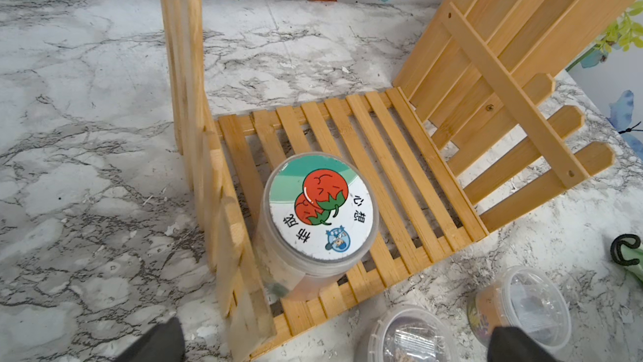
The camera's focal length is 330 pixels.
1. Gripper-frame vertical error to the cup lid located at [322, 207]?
Down: 4.6 cm
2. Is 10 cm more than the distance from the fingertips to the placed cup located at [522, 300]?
No
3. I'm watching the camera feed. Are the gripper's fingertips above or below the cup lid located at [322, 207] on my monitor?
Below
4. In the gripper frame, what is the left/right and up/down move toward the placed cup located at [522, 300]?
Right: 16.9 cm and down: 15.7 cm
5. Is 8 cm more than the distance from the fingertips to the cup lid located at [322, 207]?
No
